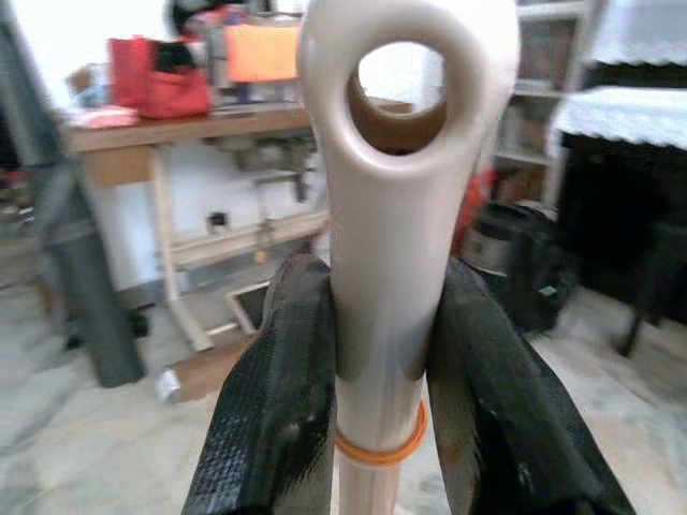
Q: What is the depth value of point (62, 480) in mm?
A: 976
Q: Guess how far the broom handle at (392, 215) is from the lens. (Unit: mm)
A: 64
Q: So how far away from us is point (374, 387) in this picture in mm?
A: 89
Q: Can you tell how far point (407, 172) is from the camera in mm?
A: 60
